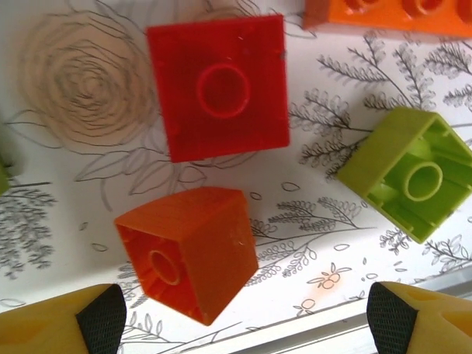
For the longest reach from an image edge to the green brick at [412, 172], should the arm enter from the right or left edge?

Left.

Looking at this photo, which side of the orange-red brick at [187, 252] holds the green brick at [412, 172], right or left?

Right.

